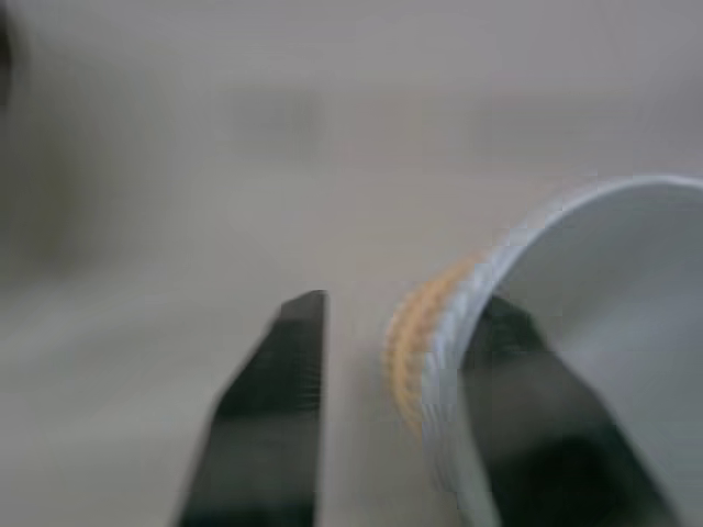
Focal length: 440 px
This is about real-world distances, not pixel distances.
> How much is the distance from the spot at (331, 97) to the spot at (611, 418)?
Approximately 14.2 centimetres.
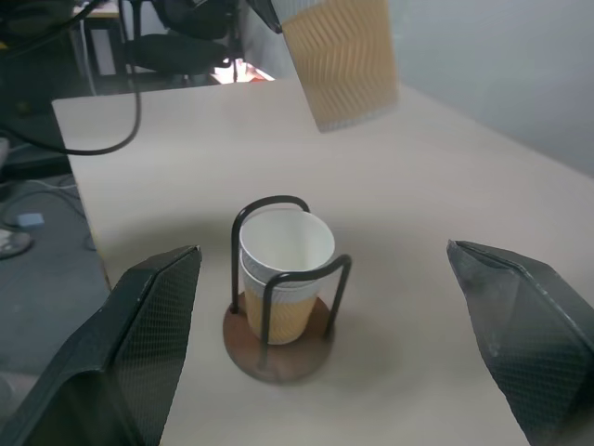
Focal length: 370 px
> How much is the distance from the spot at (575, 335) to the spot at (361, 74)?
Approximately 17.5 centimetres.
